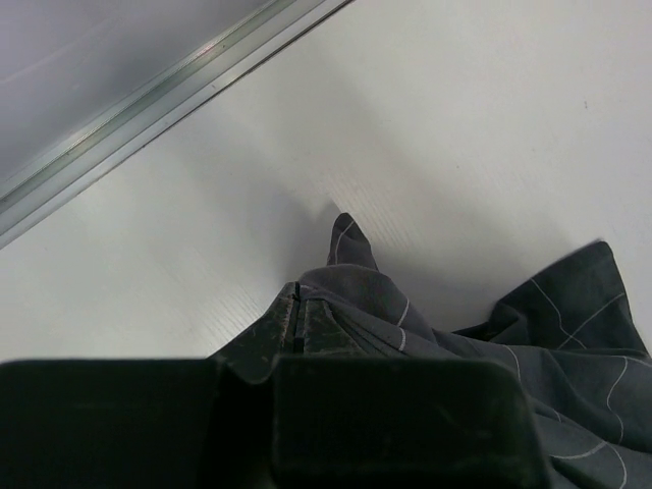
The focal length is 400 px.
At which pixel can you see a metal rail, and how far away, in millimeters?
[154, 113], 298 millimeters

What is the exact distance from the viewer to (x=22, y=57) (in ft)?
0.640

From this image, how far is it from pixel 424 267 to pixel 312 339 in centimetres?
26.6

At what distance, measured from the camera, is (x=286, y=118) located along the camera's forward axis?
0.306m

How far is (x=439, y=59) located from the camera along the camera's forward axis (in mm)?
311

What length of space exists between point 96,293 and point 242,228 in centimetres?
12.7

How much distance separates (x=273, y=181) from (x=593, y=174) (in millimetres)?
278

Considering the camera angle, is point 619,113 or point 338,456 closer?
point 338,456

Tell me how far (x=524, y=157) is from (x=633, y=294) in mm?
179

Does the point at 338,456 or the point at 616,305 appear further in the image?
the point at 616,305

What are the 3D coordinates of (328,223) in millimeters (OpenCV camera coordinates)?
(8, -20, 325)

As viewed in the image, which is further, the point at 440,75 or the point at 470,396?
the point at 440,75

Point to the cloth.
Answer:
(408, 317)

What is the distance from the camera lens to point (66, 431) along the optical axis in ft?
0.102

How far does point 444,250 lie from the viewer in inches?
13.41

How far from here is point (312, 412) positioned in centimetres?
3.2

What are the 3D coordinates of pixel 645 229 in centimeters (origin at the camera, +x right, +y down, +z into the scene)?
(30.1, -1.7, 36.4)

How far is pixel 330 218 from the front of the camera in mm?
324

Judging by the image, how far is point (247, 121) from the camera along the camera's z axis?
0.302m
